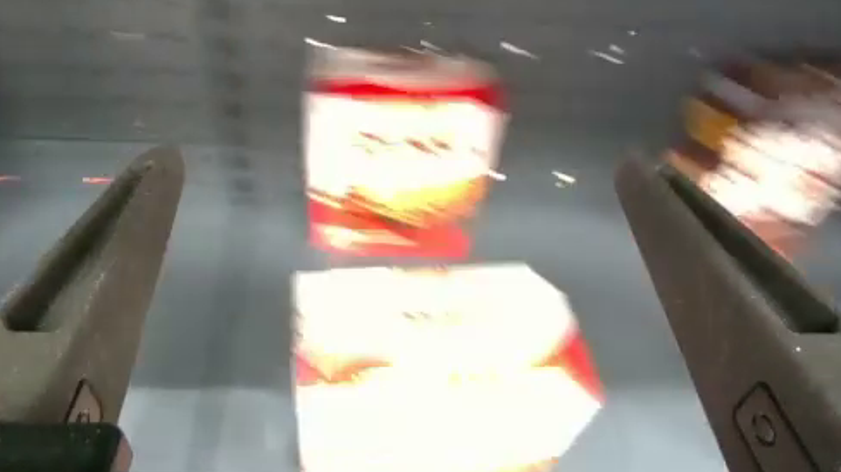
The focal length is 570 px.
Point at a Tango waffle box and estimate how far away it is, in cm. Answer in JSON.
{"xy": [405, 119], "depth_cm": 33.4}
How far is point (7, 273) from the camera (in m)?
0.405
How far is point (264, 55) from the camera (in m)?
0.364
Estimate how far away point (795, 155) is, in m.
0.377
